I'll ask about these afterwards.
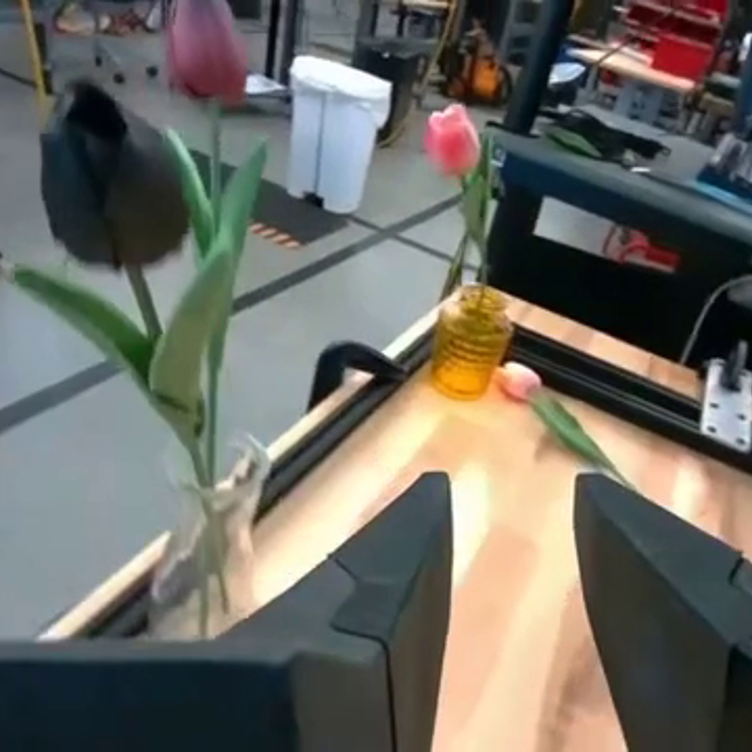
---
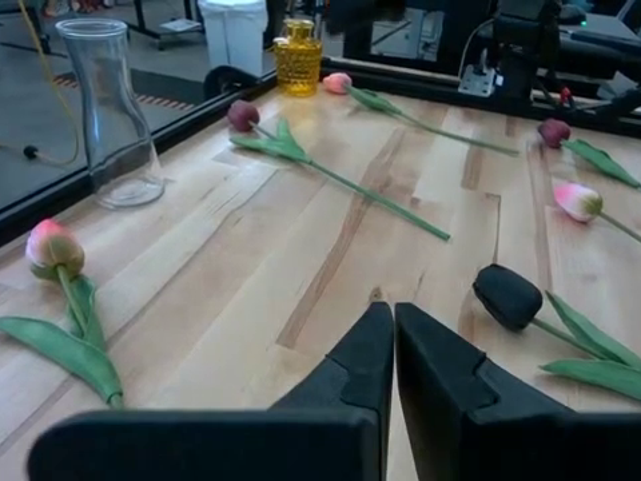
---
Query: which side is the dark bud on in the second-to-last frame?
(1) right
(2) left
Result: 2
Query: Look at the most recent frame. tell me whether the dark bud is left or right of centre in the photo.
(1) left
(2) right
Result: 2
